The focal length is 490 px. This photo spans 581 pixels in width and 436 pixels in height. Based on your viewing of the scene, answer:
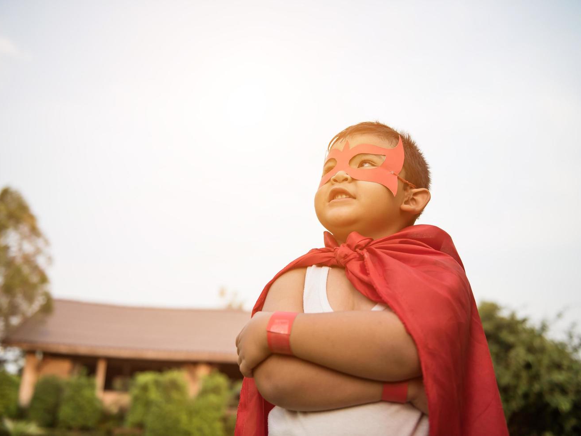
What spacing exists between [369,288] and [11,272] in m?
21.3

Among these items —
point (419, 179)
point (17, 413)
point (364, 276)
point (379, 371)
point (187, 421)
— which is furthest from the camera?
point (17, 413)

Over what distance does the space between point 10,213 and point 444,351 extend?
2273cm

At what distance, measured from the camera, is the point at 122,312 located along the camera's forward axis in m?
25.9

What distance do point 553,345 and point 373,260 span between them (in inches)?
347

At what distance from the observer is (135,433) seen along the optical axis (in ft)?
49.5

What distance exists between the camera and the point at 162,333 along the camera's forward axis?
2317 cm

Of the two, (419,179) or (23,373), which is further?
(23,373)

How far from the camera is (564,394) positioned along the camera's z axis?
27.8 ft

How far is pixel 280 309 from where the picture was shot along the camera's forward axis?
68.5 inches

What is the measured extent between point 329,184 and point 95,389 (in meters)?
17.4

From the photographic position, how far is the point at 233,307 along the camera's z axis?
134ft

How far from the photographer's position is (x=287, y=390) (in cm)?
150

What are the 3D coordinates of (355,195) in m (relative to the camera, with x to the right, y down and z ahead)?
(0.26, -0.09, 1.96)

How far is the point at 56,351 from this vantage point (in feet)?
62.9

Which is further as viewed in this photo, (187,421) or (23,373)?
(23,373)

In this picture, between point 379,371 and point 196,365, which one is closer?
point 379,371

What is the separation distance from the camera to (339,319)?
4.84ft

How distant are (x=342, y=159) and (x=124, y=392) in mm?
19909

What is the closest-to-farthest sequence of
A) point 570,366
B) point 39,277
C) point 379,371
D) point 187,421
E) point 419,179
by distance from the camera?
point 379,371 < point 419,179 < point 570,366 < point 187,421 < point 39,277

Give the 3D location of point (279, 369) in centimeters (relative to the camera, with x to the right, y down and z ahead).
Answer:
(-3, 47, 151)

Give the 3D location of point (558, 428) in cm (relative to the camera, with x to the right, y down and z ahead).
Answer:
(464, 365, 860)

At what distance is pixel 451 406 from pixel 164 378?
14.8 m
